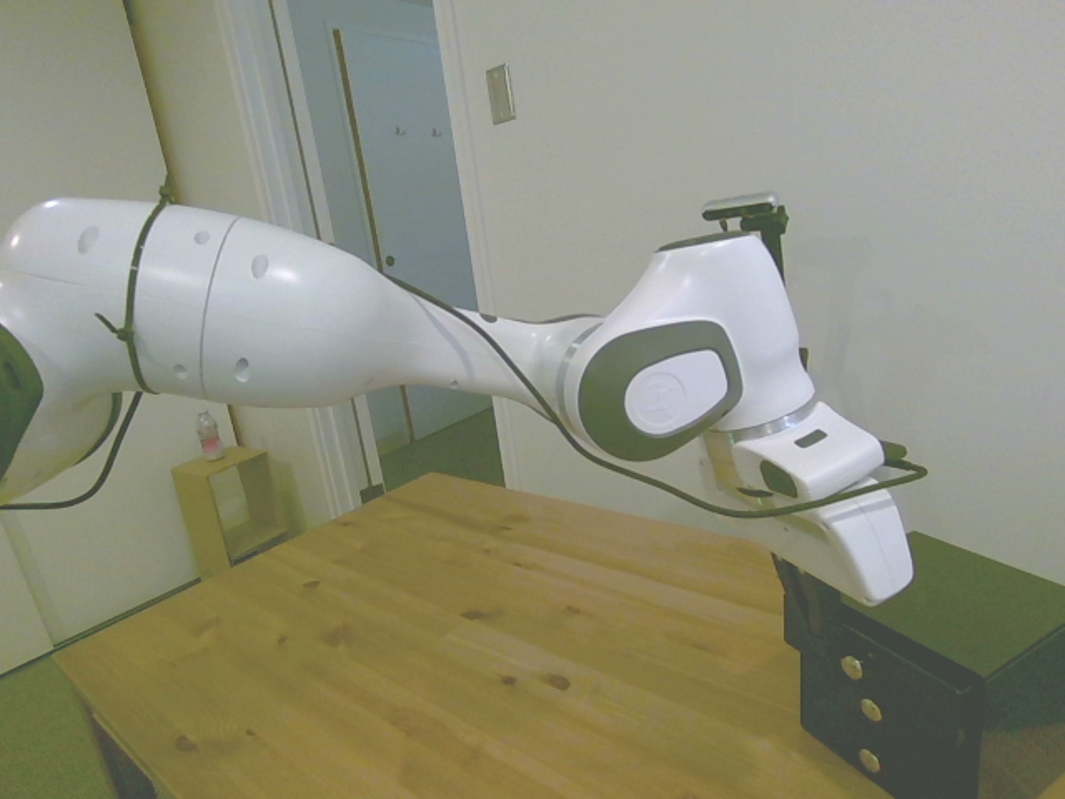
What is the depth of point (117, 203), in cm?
34.4
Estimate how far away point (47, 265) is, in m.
0.320
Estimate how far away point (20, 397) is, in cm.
30.4
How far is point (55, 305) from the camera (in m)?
0.321
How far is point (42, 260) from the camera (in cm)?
32.0
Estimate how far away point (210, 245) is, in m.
0.340
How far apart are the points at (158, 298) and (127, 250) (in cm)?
2.9
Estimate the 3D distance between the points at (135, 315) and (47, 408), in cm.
6.8
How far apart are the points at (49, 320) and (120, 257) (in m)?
0.046
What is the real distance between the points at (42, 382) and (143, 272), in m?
0.069
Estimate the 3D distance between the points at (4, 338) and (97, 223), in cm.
7.1
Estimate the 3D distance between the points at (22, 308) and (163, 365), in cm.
6.6
